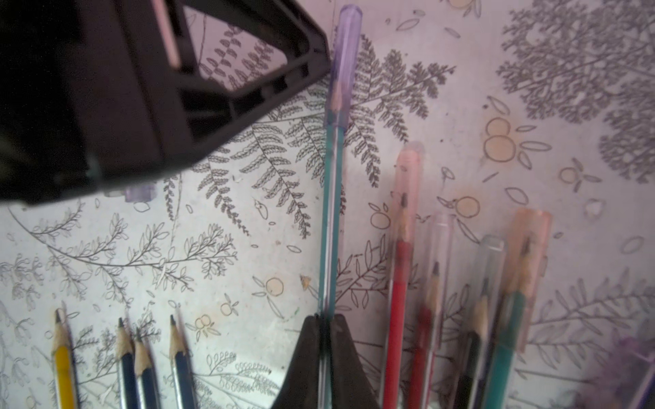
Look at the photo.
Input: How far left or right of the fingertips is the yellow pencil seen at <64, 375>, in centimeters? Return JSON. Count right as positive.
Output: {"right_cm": -14.2}
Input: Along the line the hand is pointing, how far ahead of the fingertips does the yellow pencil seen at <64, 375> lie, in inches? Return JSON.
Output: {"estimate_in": 0.3}
